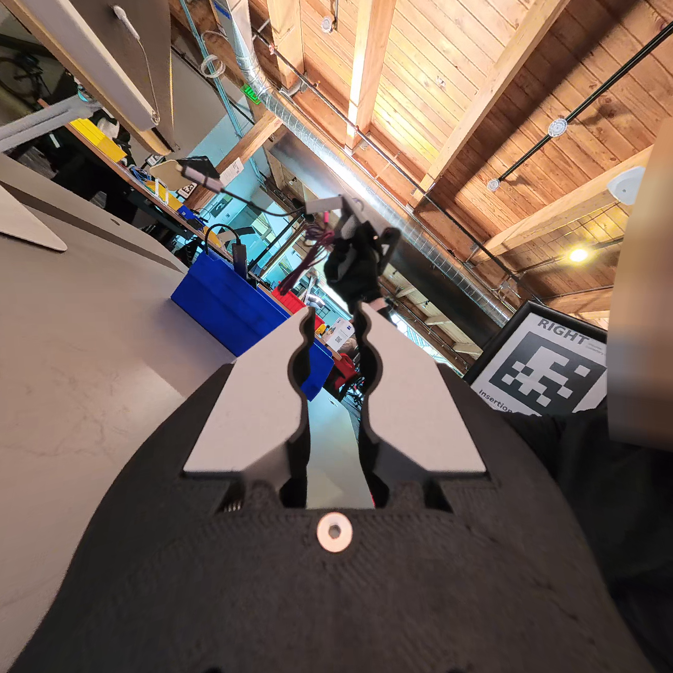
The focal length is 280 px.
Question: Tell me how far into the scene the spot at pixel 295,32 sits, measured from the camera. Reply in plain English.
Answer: Relative to the camera, the spot at pixel 295,32 sits at a depth of 136.8 inches.

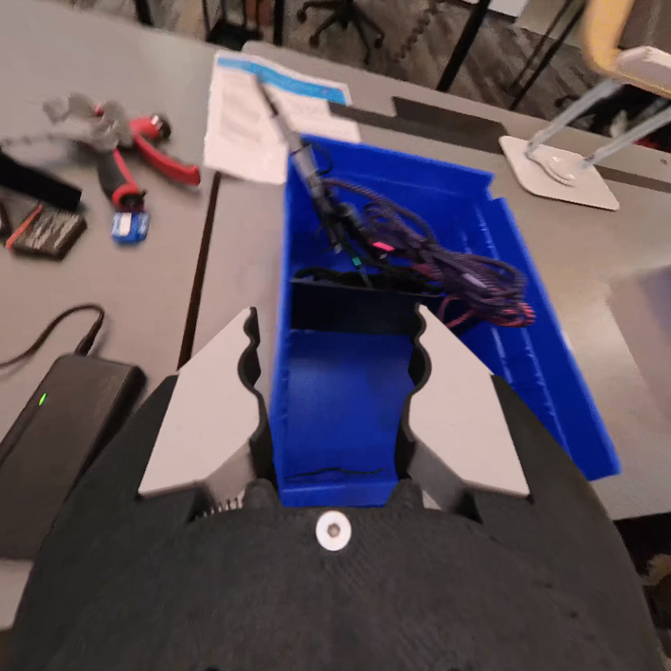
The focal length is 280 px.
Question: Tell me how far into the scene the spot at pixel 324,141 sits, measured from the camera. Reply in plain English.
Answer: Relative to the camera, the spot at pixel 324,141 sits at a depth of 9.8 inches.

